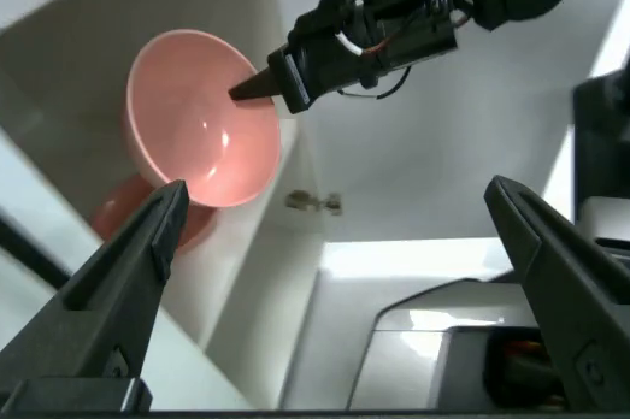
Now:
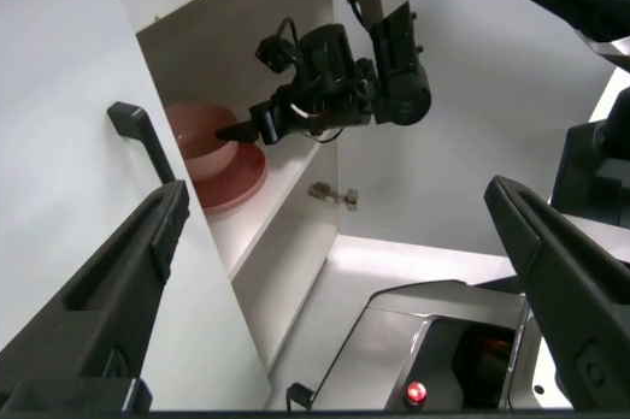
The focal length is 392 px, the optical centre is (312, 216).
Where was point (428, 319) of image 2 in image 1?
[447, 333]
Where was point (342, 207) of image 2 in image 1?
[326, 213]
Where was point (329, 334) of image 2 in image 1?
[336, 355]
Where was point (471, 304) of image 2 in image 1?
[491, 304]
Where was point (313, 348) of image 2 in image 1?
[321, 374]
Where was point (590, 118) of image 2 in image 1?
[593, 72]
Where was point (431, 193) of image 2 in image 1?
[423, 183]
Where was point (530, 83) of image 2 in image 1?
[520, 42]
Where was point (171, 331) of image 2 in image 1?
out of view
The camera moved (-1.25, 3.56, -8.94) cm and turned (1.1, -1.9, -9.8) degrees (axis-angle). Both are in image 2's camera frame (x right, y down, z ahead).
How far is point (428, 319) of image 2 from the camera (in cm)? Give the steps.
Match in image 1: (447, 333)
Lens distortion: small
Without the rotation = (447, 333) rotated by (-1.1, 1.9, 9.8) degrees = (440, 365)
Shift in y = 365 - 319 = 46 px
Pixels from centre = 365 - 216 = 149 px
Depth = (focal length * move down - pixels from centre * move ahead) / shift = (392 * 3.56 - 149 * (-8.94)) / 46 = (1395.52 - (-1332.06)) / 46 = 2727.58 / 46 = 59.3 cm
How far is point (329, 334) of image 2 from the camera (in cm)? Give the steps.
Match in image 1: (336, 355)
Lens distortion: small
Without the rotation = (336, 355) rotated by (-1.1, 1.9, 9.8) degrees = (324, 367)
Shift in y = 367 - 334 = 33 px
Pixels from centre = 367 - 216 = 151 px
Depth = (focal length * move down - pixels from centre * move ahead) / shift = (392 * 3.56 - 151 * (-8.94)) / 33 = (1395.52 - (-1349.94)) / 33 = 2745.46 / 33 = 83.2 cm
